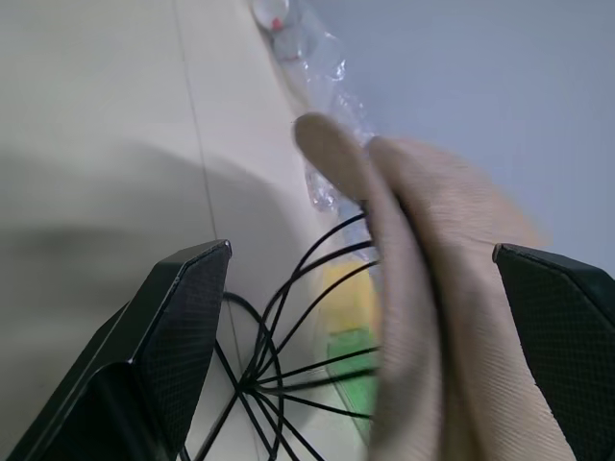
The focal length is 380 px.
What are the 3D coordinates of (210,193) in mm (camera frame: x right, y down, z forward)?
(-64, -25, 265)

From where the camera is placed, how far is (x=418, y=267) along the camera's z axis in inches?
4.49

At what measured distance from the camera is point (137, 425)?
0.06 metres

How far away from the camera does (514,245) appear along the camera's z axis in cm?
9.5

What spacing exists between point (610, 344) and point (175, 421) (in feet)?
0.25

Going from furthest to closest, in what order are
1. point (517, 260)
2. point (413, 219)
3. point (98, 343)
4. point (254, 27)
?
point (254, 27), point (413, 219), point (517, 260), point (98, 343)

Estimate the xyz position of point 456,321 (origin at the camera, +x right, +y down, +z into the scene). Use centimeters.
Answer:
(4.1, 2.4, 9.9)

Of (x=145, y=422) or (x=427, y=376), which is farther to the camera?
(x=427, y=376)

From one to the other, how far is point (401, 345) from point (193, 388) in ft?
0.17

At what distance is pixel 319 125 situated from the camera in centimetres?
14.2

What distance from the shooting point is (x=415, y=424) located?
3.72 inches

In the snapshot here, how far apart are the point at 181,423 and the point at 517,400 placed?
7.8 cm

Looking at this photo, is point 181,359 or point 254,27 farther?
point 254,27

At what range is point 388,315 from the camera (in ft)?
0.32

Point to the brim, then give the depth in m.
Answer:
[336, 164], 0.137 m

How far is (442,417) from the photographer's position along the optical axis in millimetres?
96

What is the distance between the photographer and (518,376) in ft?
0.30
